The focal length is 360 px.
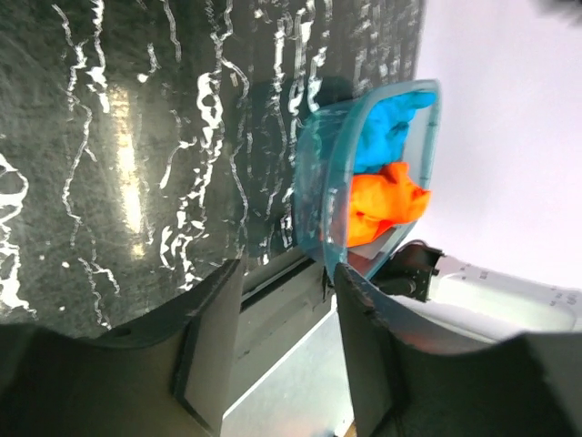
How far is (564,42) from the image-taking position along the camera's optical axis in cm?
61.6

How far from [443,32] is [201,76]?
0.634 metres

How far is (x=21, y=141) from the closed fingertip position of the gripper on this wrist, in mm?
163

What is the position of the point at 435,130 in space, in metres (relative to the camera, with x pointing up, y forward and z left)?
(0.161, 0.624, -0.252)

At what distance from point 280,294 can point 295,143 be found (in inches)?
7.62

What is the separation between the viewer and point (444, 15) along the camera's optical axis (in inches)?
27.69

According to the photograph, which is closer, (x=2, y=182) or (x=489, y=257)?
(x=2, y=182)

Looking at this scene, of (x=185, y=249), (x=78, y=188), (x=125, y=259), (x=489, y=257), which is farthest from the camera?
(x=489, y=257)

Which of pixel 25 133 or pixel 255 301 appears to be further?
pixel 255 301

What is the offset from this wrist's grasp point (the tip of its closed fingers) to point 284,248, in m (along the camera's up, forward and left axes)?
(-0.014, 0.300, 0.009)

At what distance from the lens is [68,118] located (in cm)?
20.7

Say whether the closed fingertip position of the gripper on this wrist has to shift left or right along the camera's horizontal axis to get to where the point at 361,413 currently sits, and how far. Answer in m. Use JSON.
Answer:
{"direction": "right", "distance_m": 0.021}

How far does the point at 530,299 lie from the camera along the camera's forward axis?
471 mm

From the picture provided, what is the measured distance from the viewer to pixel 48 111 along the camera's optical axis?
0.198m

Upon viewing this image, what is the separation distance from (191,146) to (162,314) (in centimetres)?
22.4

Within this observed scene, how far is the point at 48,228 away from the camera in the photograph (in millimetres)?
212

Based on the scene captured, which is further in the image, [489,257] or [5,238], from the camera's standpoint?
[489,257]

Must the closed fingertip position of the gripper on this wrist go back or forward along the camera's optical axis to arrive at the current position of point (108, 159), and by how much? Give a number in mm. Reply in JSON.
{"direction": "forward", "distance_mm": 84}

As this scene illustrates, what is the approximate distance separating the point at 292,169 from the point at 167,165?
6.99 inches

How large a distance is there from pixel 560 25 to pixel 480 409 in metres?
0.811

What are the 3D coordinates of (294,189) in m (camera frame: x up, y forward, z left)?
(0.039, 0.436, -0.002)

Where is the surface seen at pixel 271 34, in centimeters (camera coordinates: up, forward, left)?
(17.9, 33.5, 2.0)

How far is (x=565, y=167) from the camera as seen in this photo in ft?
2.177

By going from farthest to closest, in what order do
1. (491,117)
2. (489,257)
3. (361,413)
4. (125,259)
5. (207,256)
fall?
(489,257), (491,117), (207,256), (125,259), (361,413)

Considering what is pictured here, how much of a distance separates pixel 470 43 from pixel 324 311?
593 millimetres

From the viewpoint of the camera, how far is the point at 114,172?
0.781ft

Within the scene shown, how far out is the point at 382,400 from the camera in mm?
74
